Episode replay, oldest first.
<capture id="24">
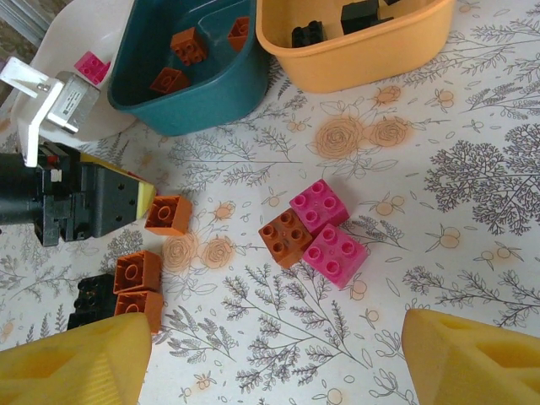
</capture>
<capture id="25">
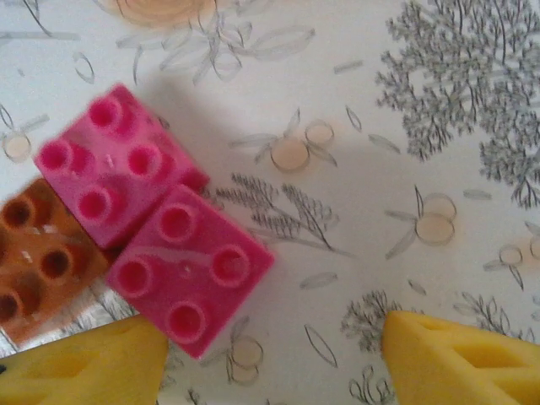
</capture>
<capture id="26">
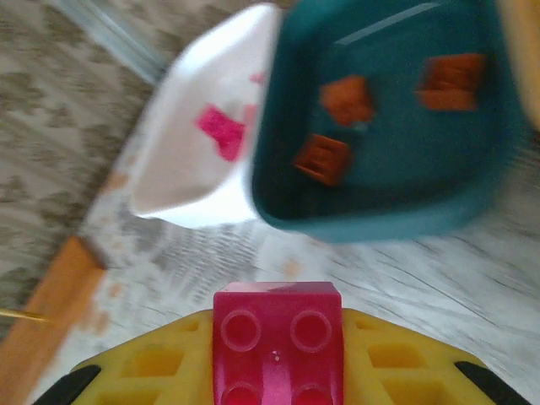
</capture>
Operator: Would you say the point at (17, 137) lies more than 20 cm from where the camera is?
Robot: yes
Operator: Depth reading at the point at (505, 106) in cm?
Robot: 15.8 cm
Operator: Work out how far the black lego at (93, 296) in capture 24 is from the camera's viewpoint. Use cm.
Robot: 28.4 cm
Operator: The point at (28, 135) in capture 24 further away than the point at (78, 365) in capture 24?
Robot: yes
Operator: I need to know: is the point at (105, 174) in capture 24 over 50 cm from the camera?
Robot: no
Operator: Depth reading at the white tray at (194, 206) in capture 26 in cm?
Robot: 27.0 cm
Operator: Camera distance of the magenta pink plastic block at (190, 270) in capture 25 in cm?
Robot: 8.0 cm
